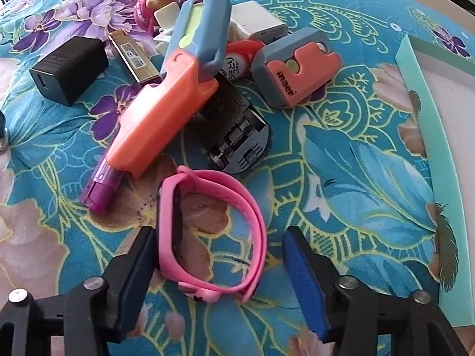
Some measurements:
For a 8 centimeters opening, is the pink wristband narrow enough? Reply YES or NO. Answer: YES
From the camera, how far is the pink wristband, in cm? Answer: 13 centimeters
